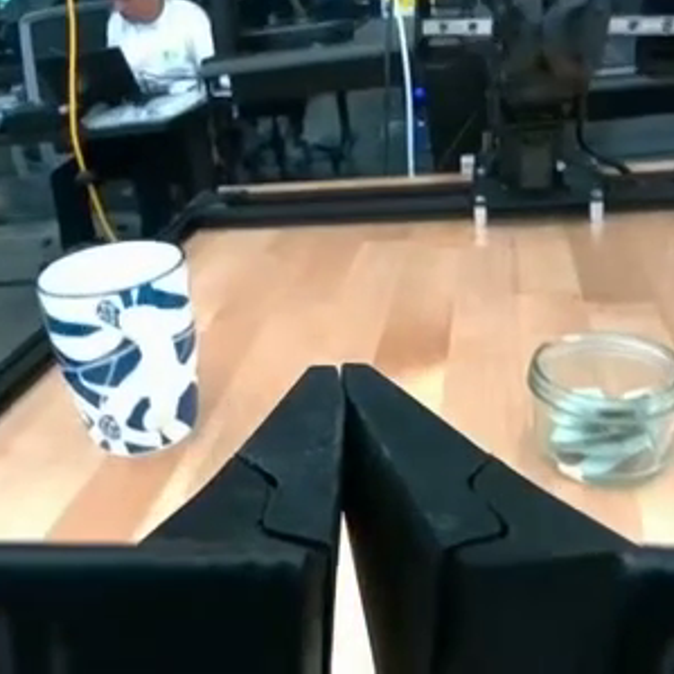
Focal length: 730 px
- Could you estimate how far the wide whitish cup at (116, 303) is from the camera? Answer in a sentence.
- The wide whitish cup at (116, 303) is at a depth of 0.381m.
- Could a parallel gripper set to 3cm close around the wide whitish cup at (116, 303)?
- no
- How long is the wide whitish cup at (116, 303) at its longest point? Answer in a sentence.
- Based on the photo, the length of the wide whitish cup at (116, 303) is estimated at 0.126m.
